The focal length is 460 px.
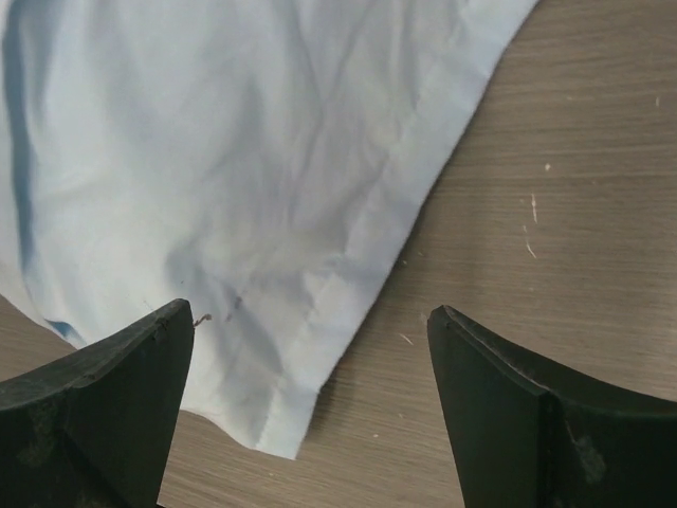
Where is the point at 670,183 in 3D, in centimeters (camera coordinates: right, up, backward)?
(17.9, 3.8, -25.4)

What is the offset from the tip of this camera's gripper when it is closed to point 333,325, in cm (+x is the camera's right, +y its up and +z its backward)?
(0.7, -2.4, -13.2)

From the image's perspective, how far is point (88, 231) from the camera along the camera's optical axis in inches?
8.43

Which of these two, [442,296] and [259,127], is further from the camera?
[442,296]

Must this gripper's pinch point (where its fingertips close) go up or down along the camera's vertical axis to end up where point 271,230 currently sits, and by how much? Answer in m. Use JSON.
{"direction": "up", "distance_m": 0.033}

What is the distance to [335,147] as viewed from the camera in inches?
10.11

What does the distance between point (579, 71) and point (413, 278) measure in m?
0.16

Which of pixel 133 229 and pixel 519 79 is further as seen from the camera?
pixel 519 79

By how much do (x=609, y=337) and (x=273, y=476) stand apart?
0.815ft

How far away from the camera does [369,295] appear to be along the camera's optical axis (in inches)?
10.89

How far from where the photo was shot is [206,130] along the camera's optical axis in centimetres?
21.3

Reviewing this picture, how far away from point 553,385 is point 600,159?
0.749 ft

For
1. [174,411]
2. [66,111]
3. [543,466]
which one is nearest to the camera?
[543,466]

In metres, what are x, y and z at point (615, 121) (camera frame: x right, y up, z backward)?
(0.156, 0.075, -0.265)

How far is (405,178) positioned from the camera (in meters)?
0.29

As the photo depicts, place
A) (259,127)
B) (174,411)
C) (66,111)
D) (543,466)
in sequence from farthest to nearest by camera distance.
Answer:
1. (259,127)
2. (66,111)
3. (174,411)
4. (543,466)

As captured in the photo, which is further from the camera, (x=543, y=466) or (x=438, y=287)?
(x=438, y=287)

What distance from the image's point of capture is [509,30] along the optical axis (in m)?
0.28

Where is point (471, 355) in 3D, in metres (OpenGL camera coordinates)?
(0.032, -0.024, -0.111)

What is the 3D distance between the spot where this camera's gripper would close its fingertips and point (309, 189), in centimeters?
11.8

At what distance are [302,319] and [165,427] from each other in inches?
6.32

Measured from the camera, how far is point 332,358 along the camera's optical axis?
285 millimetres

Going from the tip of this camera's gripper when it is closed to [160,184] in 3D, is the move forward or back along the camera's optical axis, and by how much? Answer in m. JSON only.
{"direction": "forward", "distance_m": 0.062}

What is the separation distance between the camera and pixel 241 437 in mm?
283

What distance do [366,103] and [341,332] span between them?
0.14 meters

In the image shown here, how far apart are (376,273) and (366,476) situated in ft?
0.48

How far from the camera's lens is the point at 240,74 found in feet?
0.71
